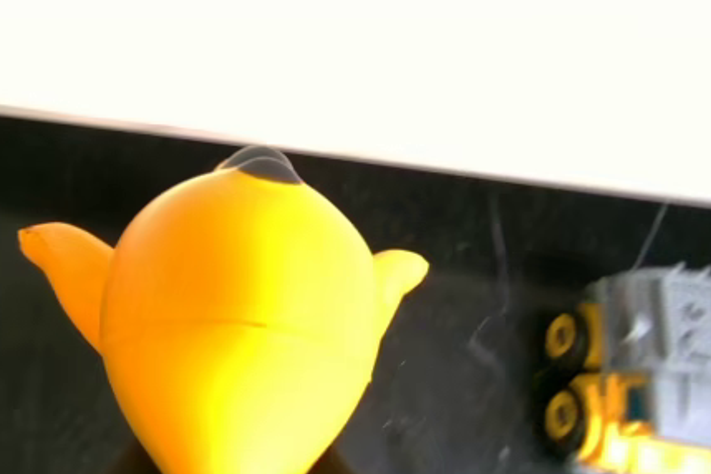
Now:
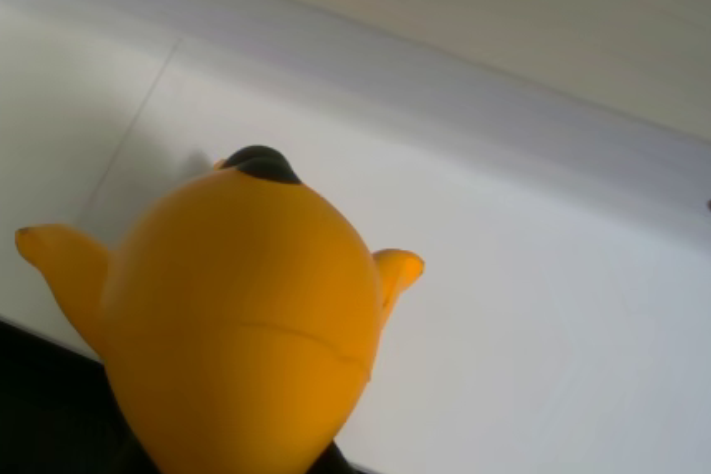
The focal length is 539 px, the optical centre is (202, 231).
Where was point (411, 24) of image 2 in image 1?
out of view
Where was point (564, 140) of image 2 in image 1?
out of view
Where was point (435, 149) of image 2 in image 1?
out of view
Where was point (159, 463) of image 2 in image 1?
on the gripper
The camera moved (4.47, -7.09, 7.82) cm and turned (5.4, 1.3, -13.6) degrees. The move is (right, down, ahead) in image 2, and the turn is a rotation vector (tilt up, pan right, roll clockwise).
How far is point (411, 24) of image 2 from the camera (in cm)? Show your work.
Same point in image 1: out of view, so can't triangulate
Estimated depth ~ 25.2 cm
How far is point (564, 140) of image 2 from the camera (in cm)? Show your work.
Same point in image 1: out of view, so can't triangulate
Estimated depth ~ 23.7 cm
